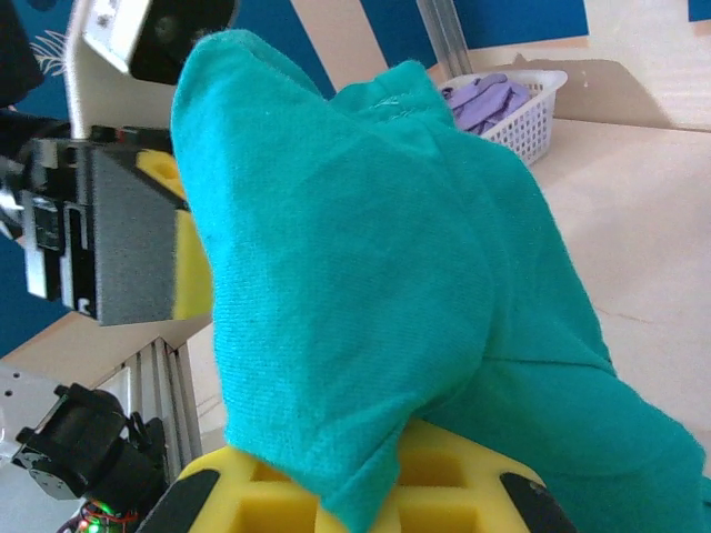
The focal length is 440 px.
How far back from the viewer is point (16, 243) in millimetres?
614

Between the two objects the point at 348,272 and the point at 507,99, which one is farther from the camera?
the point at 507,99

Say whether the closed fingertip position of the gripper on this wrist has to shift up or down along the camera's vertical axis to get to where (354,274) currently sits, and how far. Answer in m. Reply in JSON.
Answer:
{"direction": "up", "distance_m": 0.032}

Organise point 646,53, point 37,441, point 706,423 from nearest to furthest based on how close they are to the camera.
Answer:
1. point 706,423
2. point 37,441
3. point 646,53

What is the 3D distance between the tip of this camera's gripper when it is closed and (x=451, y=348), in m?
0.034

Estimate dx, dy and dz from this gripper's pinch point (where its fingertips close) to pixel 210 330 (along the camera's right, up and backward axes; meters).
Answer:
(-0.229, -0.068, -0.602)

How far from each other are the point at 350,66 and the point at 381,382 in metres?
0.764

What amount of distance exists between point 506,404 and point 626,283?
15.39 inches

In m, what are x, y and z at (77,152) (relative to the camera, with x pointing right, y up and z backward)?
(-0.094, 0.039, -0.147)

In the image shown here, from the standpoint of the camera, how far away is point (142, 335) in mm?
746

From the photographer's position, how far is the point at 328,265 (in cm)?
6.6

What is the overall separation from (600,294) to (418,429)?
402 millimetres

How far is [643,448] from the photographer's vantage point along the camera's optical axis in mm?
97

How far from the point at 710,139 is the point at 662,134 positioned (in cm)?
5.5

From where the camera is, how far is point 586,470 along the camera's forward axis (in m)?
0.095

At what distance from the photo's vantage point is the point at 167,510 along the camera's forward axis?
0.055m

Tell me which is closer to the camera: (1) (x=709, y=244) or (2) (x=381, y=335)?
(2) (x=381, y=335)

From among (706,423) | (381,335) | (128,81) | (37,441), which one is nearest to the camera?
(381,335)

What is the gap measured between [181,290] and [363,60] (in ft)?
2.357

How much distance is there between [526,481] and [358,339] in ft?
0.102

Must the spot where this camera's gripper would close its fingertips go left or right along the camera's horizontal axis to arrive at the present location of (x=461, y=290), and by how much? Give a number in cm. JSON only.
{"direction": "right", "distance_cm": 1.7}

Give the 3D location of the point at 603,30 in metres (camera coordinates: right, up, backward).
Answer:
(0.323, 0.304, -0.556)

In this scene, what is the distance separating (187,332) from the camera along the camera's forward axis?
0.771 meters

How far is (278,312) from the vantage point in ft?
0.209

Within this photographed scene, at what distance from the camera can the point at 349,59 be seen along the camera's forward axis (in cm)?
73.4

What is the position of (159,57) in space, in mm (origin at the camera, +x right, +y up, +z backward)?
(-72, 77, -160)

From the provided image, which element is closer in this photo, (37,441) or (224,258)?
(224,258)
